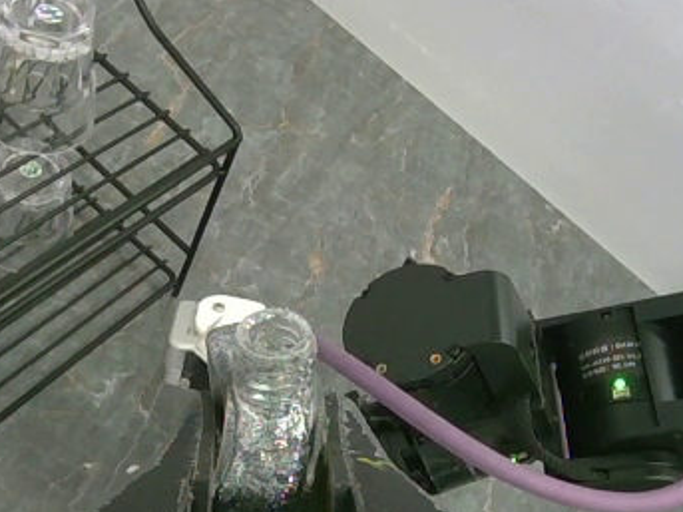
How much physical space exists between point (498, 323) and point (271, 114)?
1.515ft

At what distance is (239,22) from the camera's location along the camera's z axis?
76.7 cm

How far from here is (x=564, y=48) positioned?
77.1 cm

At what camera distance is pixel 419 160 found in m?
0.759

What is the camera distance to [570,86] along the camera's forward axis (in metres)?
0.786

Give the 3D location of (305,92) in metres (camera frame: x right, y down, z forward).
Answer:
(-0.035, -0.152, 0.749)

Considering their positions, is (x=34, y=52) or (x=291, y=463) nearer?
(x=291, y=463)

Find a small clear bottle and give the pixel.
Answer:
[271,373]

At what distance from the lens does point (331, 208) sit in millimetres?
676

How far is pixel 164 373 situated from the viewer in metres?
0.523

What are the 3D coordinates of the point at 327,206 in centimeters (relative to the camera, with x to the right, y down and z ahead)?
(-1.3, -4.2, 67.5)

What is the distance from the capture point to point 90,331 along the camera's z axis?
515 mm

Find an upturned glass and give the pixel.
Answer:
(36,46)

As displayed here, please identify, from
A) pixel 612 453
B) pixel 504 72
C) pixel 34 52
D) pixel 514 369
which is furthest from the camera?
pixel 504 72

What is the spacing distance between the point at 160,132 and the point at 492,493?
389 millimetres

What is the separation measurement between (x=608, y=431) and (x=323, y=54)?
0.556 meters

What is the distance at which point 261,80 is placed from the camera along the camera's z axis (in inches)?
28.84

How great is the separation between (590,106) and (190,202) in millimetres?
410

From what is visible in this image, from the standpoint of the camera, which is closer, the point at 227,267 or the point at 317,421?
the point at 317,421
